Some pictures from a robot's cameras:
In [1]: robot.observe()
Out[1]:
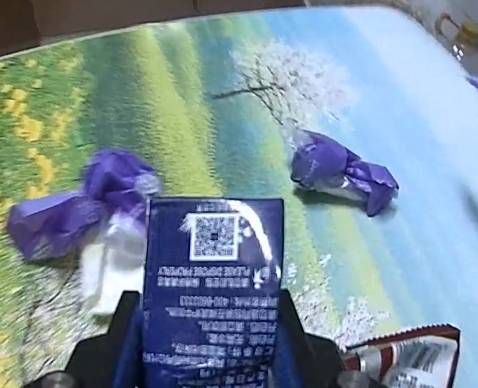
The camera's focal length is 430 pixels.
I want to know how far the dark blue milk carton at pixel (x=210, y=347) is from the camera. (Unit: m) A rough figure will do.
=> about 0.11 m
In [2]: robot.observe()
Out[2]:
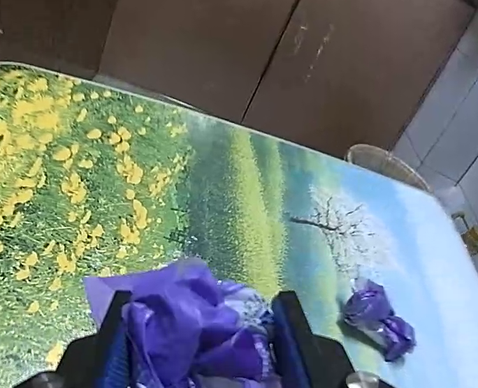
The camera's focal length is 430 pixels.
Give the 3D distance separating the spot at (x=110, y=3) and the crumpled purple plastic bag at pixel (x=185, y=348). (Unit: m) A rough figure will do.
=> about 1.09 m
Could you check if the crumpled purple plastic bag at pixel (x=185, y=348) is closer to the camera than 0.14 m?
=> yes
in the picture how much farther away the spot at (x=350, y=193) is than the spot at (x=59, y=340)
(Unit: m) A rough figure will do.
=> about 0.24 m
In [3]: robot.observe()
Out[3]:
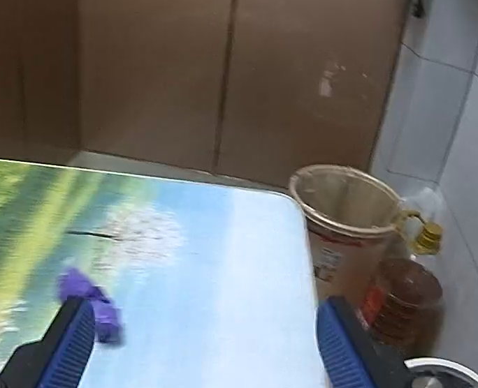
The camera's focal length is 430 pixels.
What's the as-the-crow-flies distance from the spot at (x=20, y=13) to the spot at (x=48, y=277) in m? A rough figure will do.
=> about 0.76 m
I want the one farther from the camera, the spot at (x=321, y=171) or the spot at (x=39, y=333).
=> the spot at (x=321, y=171)
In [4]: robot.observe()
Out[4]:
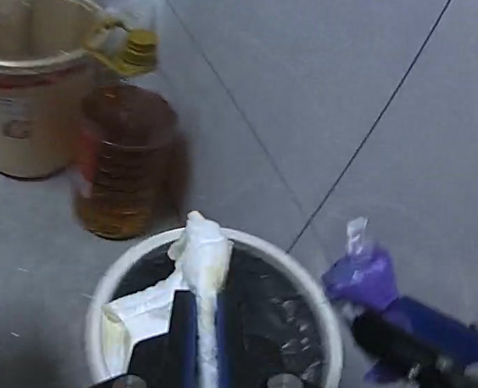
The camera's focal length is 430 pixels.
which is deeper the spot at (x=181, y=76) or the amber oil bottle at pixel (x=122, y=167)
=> the spot at (x=181, y=76)
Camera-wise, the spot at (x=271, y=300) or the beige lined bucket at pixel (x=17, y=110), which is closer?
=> the spot at (x=271, y=300)
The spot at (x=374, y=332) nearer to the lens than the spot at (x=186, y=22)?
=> yes
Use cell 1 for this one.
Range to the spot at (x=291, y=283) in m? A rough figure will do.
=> about 0.23 m
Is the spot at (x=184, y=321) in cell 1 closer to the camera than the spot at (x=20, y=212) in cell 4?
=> yes
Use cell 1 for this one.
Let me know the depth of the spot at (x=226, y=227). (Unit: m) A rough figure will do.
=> about 0.12 m
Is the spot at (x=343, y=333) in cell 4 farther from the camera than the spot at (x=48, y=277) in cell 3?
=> yes
